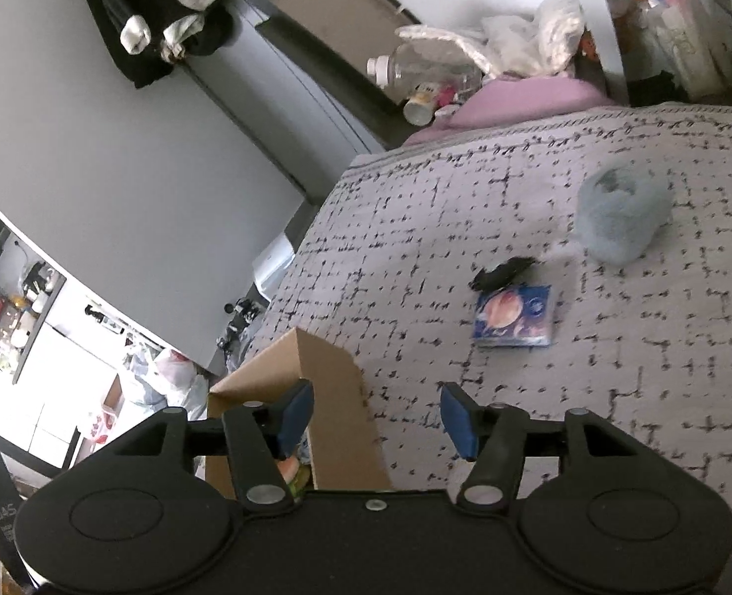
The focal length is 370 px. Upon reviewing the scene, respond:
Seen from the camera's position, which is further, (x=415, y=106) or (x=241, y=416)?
(x=415, y=106)

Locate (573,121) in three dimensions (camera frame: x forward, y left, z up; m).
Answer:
(0.374, -0.259, 0.222)

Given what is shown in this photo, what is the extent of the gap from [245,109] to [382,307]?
127.1 centimetres

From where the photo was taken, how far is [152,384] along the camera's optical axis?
1232mm

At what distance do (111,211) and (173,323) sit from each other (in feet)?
1.550

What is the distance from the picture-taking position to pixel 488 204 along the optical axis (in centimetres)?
39.4

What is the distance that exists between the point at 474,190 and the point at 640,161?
20.4cm

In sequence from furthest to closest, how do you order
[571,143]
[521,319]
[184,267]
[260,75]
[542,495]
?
[184,267]
[260,75]
[571,143]
[521,319]
[542,495]

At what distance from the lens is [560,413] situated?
0.224 meters

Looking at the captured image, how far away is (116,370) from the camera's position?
1.994 metres

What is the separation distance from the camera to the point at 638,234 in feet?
0.740

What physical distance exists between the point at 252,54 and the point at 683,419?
139.5cm

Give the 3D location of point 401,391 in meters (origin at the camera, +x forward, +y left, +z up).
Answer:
(0.340, -0.033, -0.088)

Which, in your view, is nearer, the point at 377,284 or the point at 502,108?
the point at 377,284

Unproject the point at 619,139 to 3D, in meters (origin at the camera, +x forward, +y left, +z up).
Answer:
(0.315, -0.282, 0.178)

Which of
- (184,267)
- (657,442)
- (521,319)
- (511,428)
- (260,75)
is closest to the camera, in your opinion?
(511,428)

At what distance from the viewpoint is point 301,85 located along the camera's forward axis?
1105 mm

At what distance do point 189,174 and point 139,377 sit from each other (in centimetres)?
84.1

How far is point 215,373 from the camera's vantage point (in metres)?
1.358

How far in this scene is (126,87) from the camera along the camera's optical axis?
98.6cm

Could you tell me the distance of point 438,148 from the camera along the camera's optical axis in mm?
508

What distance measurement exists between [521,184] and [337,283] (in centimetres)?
26.2

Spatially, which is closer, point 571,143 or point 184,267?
point 571,143
